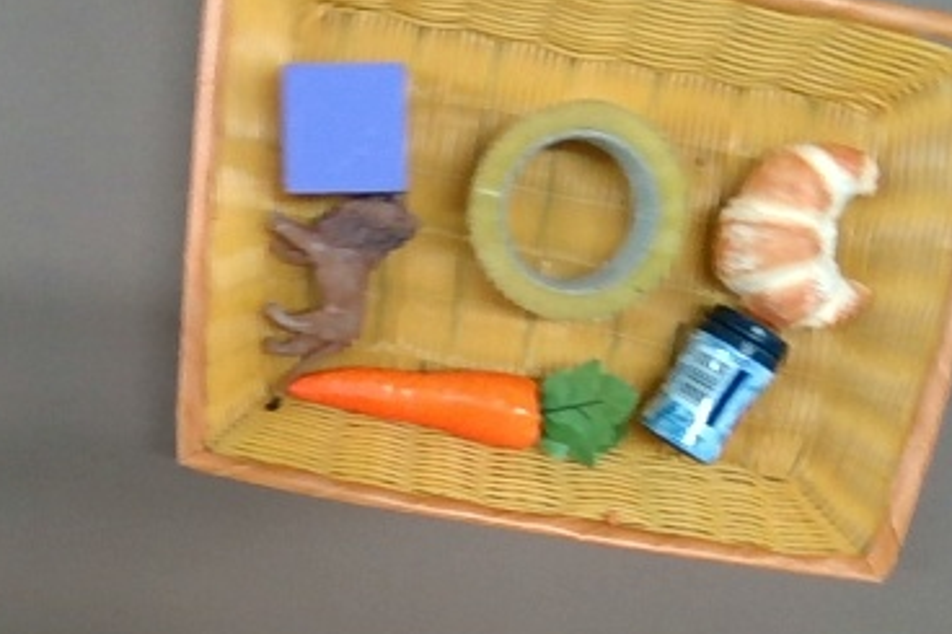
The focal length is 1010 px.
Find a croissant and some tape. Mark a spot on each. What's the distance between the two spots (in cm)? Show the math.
Croissant: at (779, 223), depth ~ 51.5 cm
Tape: at (601, 125), depth ~ 50.3 cm
Difference across the image ~ 10.6 cm
Depth difference = 51.5 - 50.3 = 1.2 cm
Distance = sqrt(difference across the image**2 + depth difference**2) = sqrt(10.6**2 + 1.2**2) = 10.7 cm
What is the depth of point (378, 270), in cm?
56.8
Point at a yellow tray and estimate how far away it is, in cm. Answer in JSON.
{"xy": [746, 68], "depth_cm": 52.6}
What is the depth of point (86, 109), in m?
0.553
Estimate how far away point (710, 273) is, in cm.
56.4
